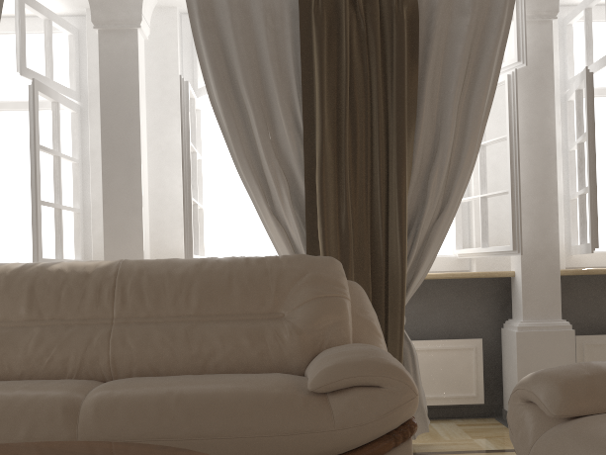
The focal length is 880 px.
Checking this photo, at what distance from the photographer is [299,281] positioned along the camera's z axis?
335 cm

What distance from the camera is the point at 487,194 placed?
4.53m

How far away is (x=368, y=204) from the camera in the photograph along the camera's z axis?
13.4 feet

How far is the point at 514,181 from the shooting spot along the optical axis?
4312mm

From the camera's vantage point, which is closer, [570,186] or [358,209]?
[358,209]

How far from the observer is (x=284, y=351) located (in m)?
3.20

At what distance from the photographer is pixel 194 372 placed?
321 cm

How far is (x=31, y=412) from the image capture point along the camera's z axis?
2.67m

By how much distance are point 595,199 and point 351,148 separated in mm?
1256

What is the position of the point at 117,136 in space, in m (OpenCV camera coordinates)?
(-0.94, -0.46, 4.46)

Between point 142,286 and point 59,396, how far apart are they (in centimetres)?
69

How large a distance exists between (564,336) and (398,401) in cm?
201

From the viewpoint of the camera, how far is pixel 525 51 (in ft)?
14.3

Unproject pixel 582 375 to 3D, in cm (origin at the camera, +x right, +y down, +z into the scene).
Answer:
(71, 37, 220)

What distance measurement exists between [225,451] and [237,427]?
8cm

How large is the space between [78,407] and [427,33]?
243 centimetres

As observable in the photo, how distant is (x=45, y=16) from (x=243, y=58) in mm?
1171

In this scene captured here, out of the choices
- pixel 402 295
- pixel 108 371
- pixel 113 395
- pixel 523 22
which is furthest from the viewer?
pixel 523 22

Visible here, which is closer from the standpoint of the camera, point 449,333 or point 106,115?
point 106,115

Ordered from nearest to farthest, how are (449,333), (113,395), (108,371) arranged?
1. (113,395)
2. (108,371)
3. (449,333)

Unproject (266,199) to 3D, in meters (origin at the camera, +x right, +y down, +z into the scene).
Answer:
(-0.17, -0.13, 4.14)

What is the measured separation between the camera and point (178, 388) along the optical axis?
276 cm

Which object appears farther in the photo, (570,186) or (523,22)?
(570,186)
